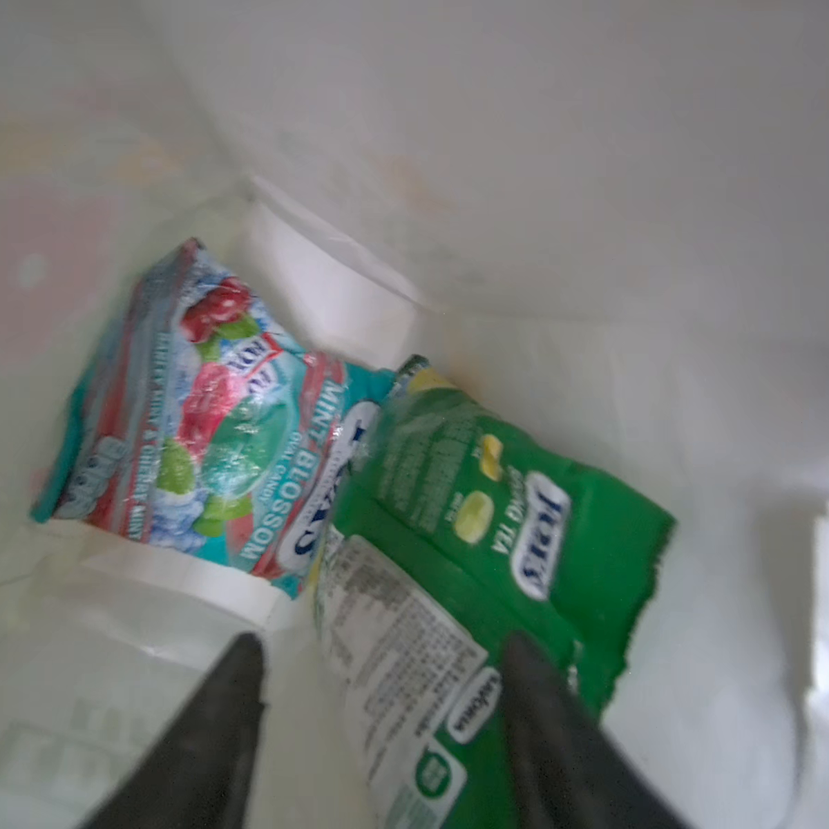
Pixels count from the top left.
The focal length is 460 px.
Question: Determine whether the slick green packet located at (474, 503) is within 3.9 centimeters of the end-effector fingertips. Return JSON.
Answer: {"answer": false}

